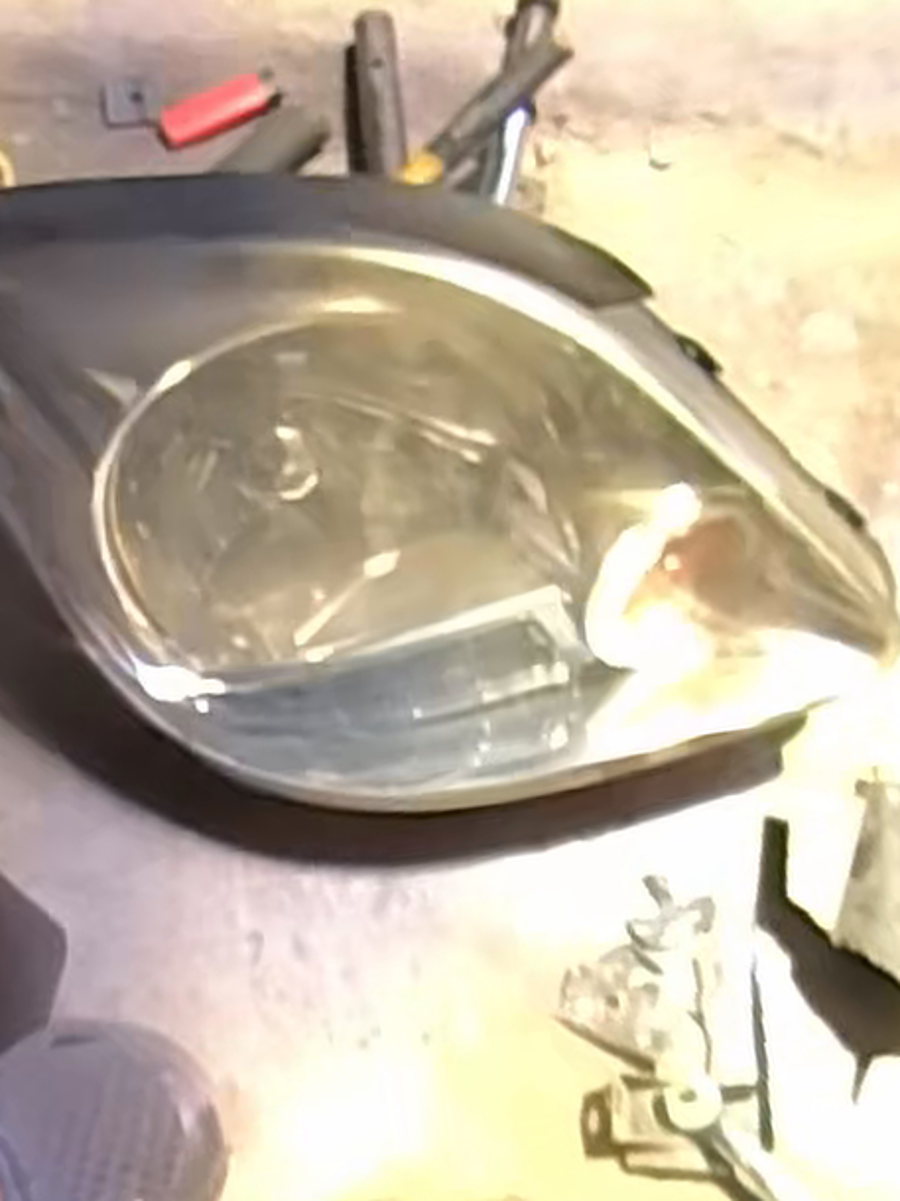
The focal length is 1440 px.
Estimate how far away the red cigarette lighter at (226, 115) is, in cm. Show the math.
Edge pixels: (158, 136), (277, 86)
Real size ~ 8.0 cm
Apparent size = sqrt((277 - 158)**2 + (136 - 86)**2) = 129 px
Depth = focal length * real size / apparent size = 1440 * 8.0 / 129 = 89.3 cm
